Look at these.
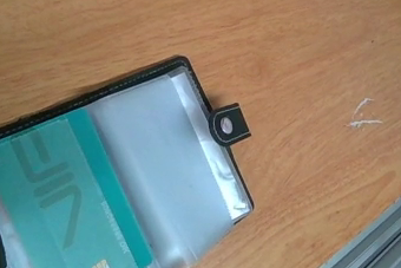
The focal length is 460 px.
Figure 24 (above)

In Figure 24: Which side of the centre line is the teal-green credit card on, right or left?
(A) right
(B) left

(B)

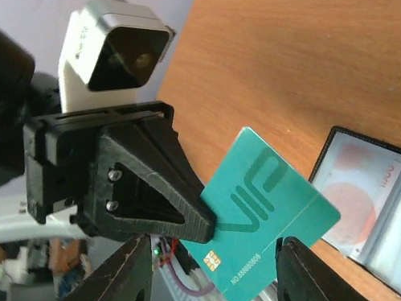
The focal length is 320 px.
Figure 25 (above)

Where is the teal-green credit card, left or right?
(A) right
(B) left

(A)

